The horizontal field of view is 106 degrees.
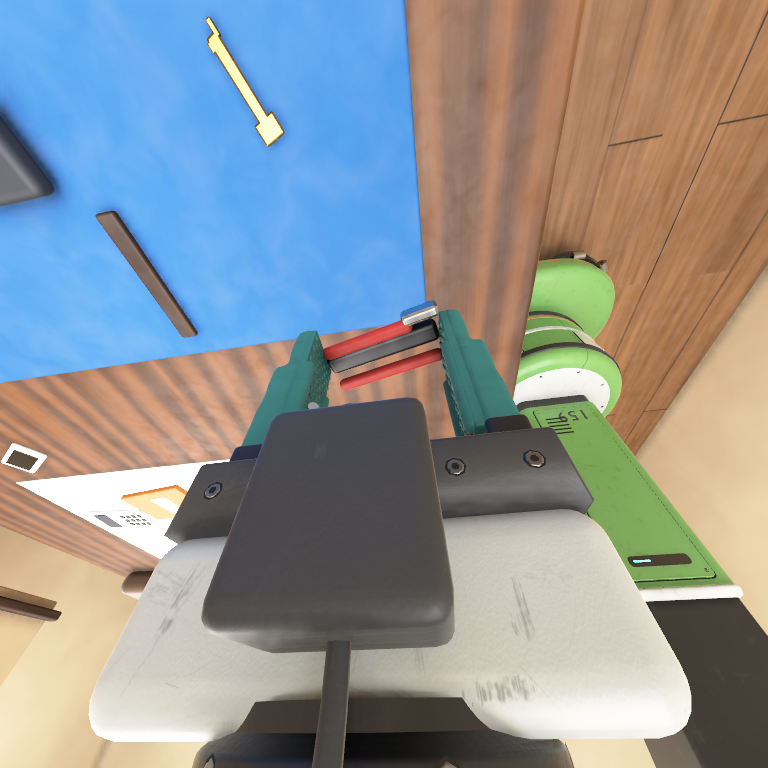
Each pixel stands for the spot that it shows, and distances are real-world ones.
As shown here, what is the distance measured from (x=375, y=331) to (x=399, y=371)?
0.086 feet

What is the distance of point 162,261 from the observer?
0.312m

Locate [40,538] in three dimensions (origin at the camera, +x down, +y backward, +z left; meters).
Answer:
(0.430, -0.806, 0.957)

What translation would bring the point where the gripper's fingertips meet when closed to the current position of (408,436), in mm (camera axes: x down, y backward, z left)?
(31, 108, -6)

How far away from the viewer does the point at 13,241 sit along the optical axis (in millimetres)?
298

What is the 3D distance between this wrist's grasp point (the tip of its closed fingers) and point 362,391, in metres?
0.298

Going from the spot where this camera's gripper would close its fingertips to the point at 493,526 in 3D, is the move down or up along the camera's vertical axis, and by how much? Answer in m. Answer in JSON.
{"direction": "down", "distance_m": 0.050}

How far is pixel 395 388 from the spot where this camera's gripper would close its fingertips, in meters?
0.293

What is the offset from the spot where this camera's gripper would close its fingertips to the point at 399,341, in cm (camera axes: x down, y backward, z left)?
(0.0, 0.9, -1.0)

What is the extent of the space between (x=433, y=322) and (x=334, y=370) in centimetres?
5.9

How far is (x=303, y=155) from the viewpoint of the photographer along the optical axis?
0.834ft

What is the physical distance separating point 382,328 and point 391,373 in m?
0.026

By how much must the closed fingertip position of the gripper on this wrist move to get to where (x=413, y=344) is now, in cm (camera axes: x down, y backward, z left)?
(0.2, 0.8, -1.7)

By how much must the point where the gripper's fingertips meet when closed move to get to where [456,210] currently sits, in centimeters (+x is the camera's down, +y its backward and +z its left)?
(-15.2, -13.3, -7.4)

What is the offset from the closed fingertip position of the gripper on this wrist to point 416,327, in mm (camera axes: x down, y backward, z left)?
(-6, 12, -18)

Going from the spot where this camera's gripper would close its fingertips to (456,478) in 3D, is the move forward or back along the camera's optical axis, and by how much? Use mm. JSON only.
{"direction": "back", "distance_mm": 91}

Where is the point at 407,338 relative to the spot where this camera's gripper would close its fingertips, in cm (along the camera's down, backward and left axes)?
(-0.1, 1.0, -1.4)

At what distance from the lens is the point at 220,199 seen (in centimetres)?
27.5

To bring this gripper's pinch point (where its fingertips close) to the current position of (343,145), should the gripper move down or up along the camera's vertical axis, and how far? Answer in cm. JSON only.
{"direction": "up", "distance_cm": 18.4}

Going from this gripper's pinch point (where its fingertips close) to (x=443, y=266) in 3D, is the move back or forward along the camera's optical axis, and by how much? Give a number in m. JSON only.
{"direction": "forward", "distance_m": 0.169}
